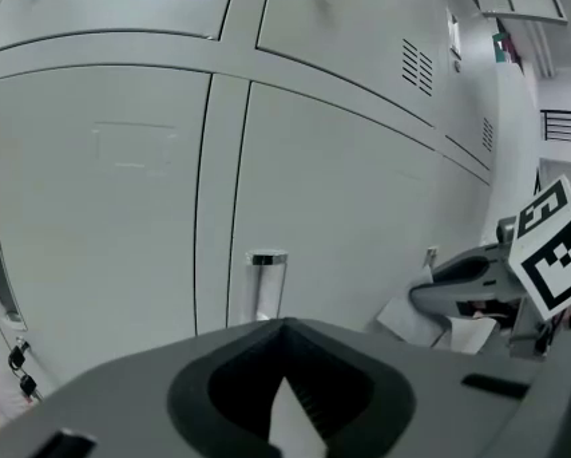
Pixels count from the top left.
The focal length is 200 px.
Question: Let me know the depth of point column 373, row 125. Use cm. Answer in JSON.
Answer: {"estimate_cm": 19.1}

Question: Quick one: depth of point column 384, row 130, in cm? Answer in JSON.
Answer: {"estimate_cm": 19.7}

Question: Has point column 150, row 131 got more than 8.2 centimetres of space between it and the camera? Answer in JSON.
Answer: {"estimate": true}

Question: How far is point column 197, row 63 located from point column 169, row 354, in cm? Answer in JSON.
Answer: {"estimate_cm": 18.6}

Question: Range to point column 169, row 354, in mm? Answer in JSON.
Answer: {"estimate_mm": 65}

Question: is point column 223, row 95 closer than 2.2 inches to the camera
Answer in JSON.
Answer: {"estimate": false}

